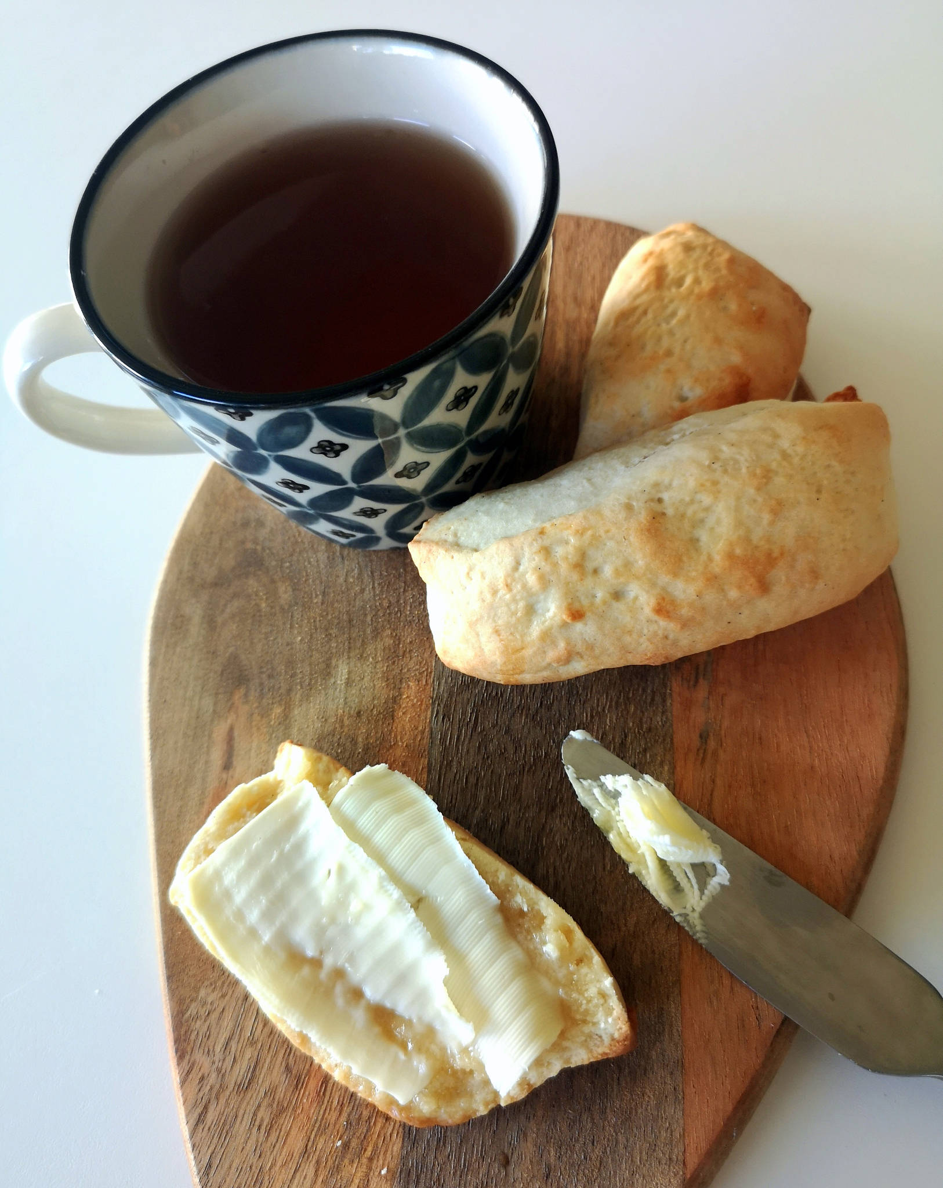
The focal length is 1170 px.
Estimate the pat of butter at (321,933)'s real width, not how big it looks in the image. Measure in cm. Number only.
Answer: 4
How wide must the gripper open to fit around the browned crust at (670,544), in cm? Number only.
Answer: 4
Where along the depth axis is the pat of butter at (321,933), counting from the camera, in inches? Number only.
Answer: 9
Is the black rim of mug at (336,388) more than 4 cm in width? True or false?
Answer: true
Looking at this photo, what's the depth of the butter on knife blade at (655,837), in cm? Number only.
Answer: 23
